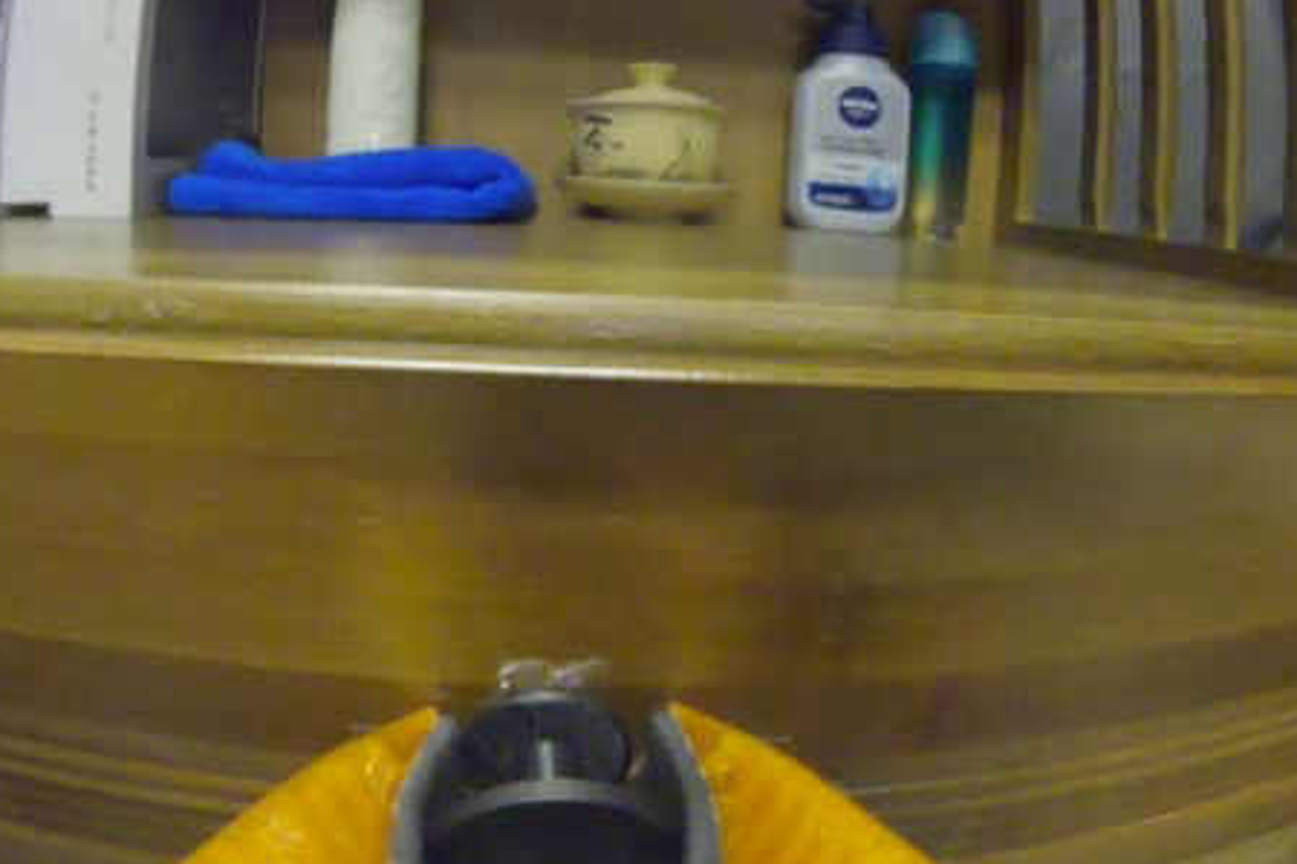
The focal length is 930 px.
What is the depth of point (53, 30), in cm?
30.1
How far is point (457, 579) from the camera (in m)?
0.139
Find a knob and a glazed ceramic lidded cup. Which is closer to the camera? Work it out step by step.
Knob: at (547, 819), depth ≈ 10.2 cm
Glazed ceramic lidded cup: at (648, 137), depth ≈ 40.2 cm
Comparison: 10.2 < 40.2
Closer: knob
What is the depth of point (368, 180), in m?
0.343
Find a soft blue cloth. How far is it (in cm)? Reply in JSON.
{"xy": [350, 183], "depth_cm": 34.3}
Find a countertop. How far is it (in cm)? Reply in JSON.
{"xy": [547, 299], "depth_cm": 14.3}
